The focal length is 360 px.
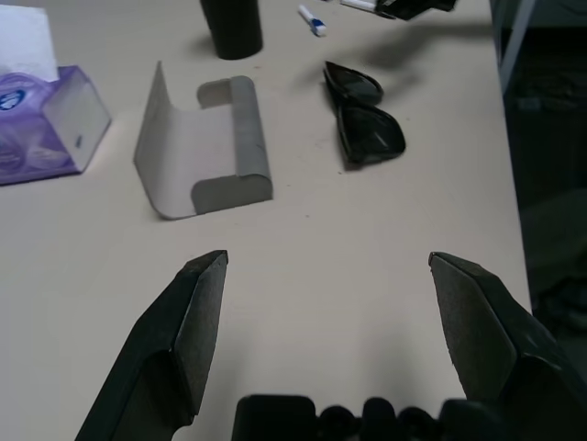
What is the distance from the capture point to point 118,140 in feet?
1.117

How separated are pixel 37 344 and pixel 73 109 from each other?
0.207m

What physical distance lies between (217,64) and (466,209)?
1.098ft

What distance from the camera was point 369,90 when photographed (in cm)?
31.7

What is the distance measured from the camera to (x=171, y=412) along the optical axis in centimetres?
8.0

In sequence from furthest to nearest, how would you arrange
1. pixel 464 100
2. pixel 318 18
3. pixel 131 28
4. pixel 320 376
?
1. pixel 131 28
2. pixel 318 18
3. pixel 464 100
4. pixel 320 376

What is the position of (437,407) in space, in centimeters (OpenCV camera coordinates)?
(6.1, 7.9, 15.0)

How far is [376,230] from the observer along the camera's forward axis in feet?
0.723

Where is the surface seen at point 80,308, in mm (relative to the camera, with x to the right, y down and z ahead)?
(-128, 53, 213)

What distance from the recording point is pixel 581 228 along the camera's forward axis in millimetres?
335

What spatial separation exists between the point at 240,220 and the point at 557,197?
342 mm

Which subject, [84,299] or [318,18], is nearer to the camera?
[84,299]

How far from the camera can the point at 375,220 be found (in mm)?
226

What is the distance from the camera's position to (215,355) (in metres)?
0.181

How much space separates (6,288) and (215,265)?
20.5 centimetres

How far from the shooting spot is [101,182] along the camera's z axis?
0.975 ft

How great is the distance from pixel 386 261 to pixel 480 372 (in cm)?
12.1

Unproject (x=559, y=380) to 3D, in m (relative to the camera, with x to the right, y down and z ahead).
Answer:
(0.049, 0.030, 0.065)

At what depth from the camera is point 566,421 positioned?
6.3 centimetres

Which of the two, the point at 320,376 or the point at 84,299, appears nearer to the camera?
the point at 320,376

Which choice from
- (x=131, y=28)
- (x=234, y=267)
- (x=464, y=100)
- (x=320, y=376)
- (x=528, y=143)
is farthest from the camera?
(x=528, y=143)

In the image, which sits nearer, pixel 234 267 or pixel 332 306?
pixel 332 306

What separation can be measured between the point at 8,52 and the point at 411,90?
340mm
